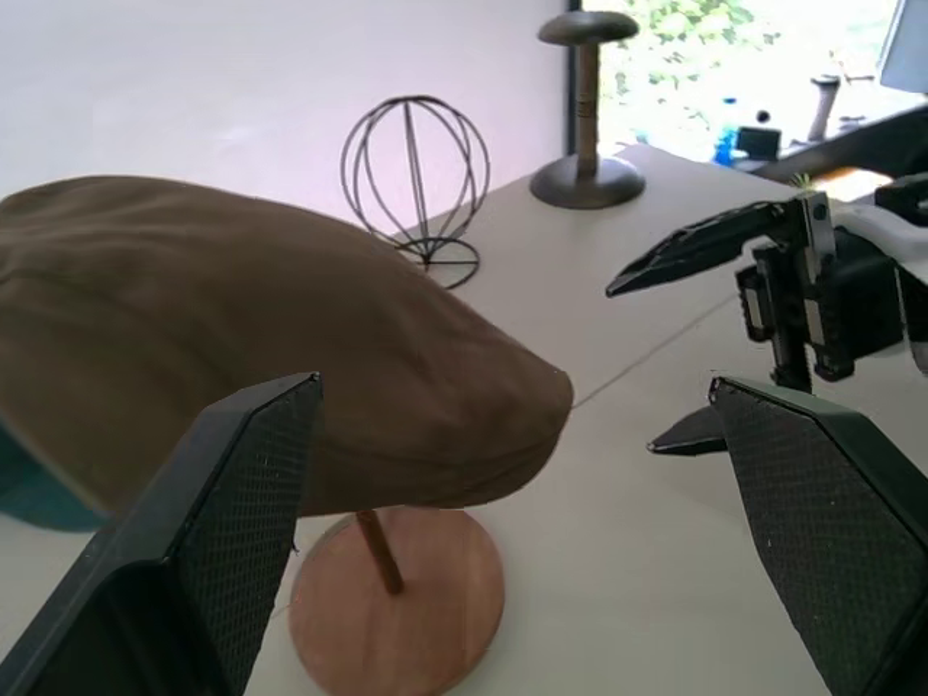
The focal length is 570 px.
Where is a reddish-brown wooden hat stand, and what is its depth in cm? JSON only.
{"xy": [398, 593], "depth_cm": 36.2}
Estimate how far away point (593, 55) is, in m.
0.683
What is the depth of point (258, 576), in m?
0.078
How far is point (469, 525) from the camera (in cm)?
39.7
